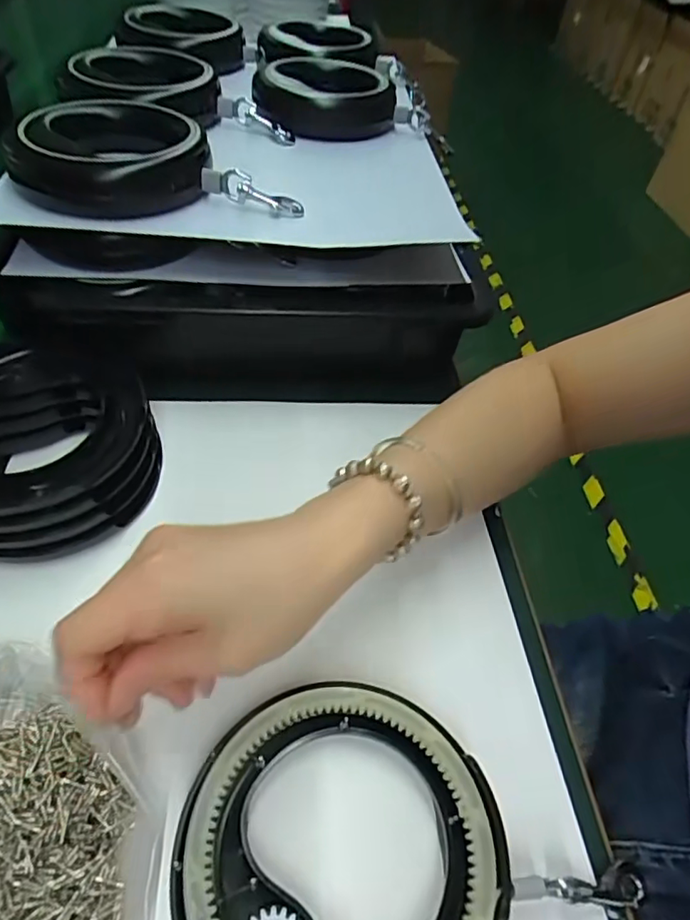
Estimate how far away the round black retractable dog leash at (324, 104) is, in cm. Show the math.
Edges: (251, 91), (396, 106)
Actual size: about 13.4 cm
Size in the image = sqrt((396 - 251)^2 + (106 - 91)^2) = 146 px
Focal length: about 560 px
Depth = focal length * actual size / size in the image = 560 * 13.4 / 146 = 51.4 cm
